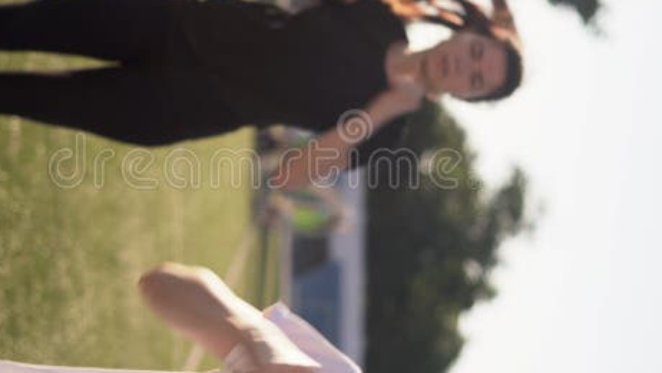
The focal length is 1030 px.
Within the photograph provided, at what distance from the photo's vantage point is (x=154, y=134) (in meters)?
3.61

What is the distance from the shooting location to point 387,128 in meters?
3.68

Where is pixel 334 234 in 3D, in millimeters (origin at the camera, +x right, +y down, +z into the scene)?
(85, 1223, 26390)

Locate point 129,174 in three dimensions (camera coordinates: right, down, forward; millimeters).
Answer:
(-1683, -100, 8521)

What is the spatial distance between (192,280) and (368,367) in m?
29.9

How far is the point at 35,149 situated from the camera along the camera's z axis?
19.9ft

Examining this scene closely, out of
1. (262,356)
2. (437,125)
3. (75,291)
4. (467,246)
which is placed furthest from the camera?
(467,246)

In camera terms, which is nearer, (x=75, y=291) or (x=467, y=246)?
(x=75, y=291)

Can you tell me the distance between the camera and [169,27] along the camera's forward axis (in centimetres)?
347

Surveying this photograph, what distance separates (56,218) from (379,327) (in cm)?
2541

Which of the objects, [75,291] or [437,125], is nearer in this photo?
[75,291]

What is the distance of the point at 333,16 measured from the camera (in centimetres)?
363

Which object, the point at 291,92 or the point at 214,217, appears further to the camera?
the point at 214,217

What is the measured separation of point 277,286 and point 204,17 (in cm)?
1609

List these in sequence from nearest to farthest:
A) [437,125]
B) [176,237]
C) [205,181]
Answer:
[176,237], [205,181], [437,125]

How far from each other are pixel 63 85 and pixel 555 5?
1058 inches

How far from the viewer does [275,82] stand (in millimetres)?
3587

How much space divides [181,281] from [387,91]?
5.85 ft

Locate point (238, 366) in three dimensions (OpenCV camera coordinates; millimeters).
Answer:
(-180, 350, 2011)

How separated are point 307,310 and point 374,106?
24.0 metres

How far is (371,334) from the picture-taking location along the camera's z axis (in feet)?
102

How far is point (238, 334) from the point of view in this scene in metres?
1.95

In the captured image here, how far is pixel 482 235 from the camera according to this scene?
112ft
